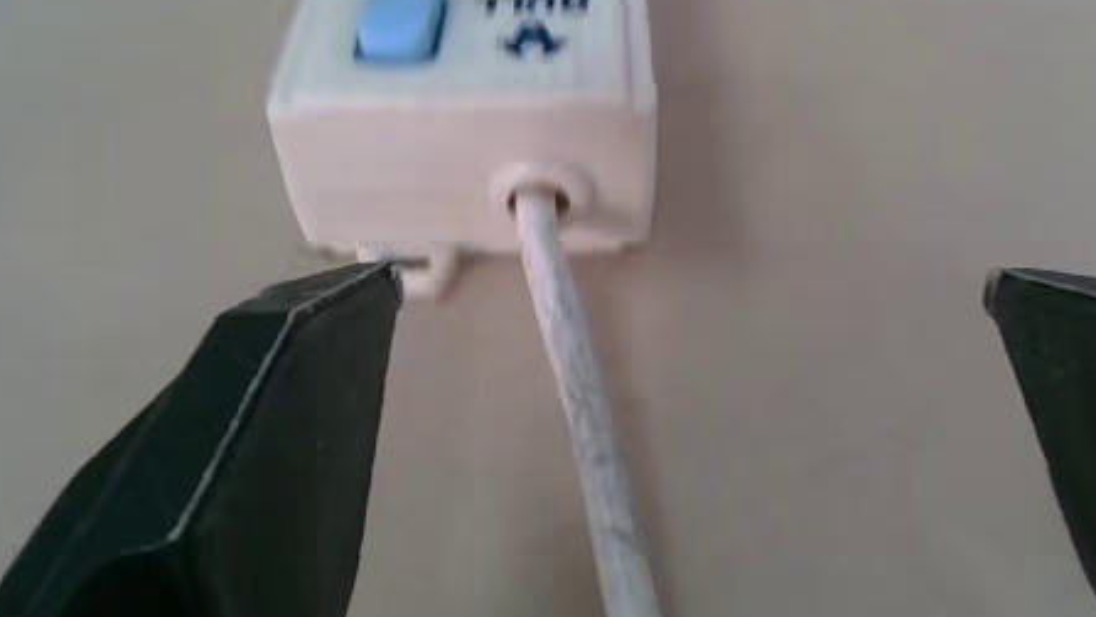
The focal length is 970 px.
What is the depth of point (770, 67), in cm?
20.8
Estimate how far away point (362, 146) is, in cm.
14.6
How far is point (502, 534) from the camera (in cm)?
13.4
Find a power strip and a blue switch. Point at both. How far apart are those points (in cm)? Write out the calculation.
Power strip: pixel (465, 65), depth ≈ 14.8 cm
Blue switch: pixel (399, 15), depth ≈ 15.1 cm
Offset in the image plane ≈ 1.4 cm
Depth offset = 15.1 - 14.8 = 0.3 cm
Straight-line distance = sqrt(offset in the image plane^2 + depth offset^2) = sqrt(1.4^2 + 0.3^2) = 1.4 cm
